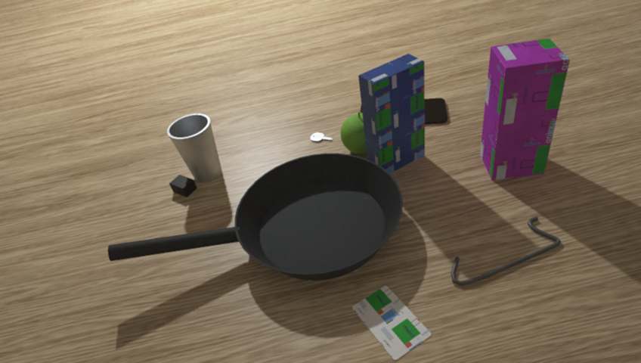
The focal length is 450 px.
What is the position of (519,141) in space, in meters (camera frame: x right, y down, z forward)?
(0.284, -0.056, 0.646)

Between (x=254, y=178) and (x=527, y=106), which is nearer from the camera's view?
(x=527, y=106)

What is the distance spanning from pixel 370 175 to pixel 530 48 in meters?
0.279

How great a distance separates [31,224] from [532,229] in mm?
802

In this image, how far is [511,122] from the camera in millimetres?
625

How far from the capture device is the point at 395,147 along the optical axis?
71.4 cm

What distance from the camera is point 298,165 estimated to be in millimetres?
734

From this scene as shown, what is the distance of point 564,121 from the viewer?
77.4 centimetres

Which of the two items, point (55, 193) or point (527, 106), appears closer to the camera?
point (527, 106)

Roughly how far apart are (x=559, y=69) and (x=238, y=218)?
0.470 meters

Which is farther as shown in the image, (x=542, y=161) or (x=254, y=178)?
(x=254, y=178)

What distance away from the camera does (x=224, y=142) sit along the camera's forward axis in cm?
88.1

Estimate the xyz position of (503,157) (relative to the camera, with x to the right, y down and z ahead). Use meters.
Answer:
(0.267, -0.035, 0.665)

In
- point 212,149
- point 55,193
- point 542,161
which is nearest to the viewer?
point 542,161

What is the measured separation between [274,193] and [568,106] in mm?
541

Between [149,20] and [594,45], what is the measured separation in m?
1.274

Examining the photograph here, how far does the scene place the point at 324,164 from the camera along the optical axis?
734 mm

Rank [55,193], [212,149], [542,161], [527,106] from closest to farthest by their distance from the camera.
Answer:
[527,106] → [542,161] → [212,149] → [55,193]

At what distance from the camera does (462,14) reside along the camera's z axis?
1.155m

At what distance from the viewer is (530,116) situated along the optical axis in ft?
2.030

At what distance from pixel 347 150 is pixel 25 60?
1.154 m

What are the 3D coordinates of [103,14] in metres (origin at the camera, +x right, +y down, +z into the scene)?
(-0.768, -0.589, 1.604)

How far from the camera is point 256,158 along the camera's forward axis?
2.713ft
